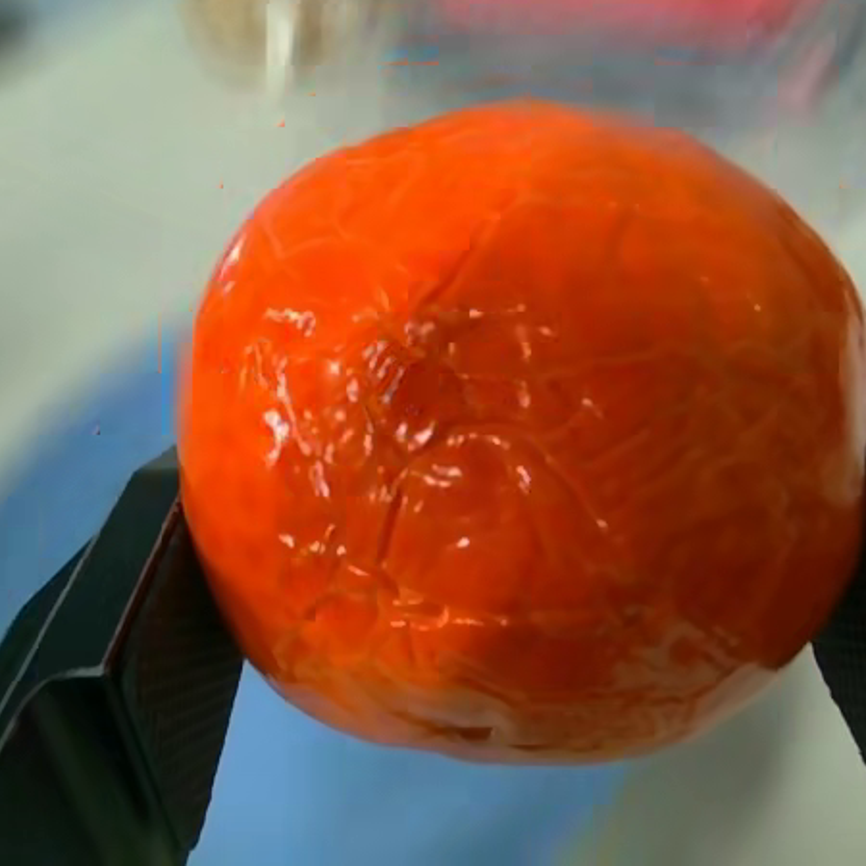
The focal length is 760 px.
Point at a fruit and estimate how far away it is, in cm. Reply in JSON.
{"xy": [524, 433], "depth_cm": 5.8}
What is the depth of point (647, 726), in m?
0.064
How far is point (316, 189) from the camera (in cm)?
7.0
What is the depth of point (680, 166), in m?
0.065
